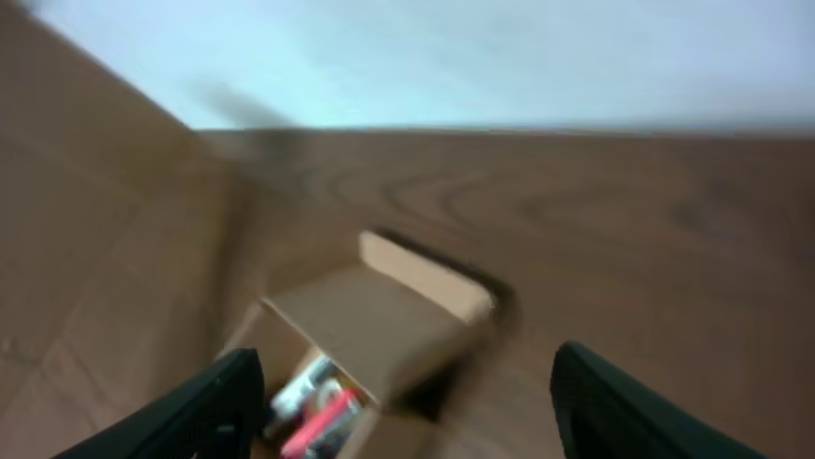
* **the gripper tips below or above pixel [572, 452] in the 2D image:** Above.
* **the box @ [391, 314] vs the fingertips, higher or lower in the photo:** Higher.
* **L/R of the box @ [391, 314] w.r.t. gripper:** Left.
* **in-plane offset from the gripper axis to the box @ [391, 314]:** 0.6 in left, 7.4 in down.
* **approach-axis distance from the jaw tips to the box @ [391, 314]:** 11.1 in.
